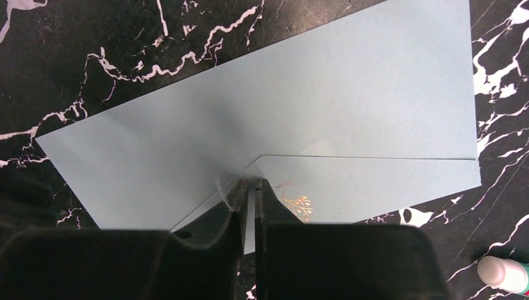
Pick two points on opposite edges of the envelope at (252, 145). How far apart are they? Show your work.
Physical span ≈ 21.9 cm
Edge pixels: (78, 197), (471, 81)
Apparent span = √((471 - 78)² + (197 - 81)²) = 410 px
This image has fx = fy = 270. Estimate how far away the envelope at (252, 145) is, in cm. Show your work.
Depth = focal length · physical span / apparent span = 270 · 21.9 / 410 = 14.4 cm
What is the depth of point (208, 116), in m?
0.138
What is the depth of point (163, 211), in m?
0.159
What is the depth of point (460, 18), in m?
0.120
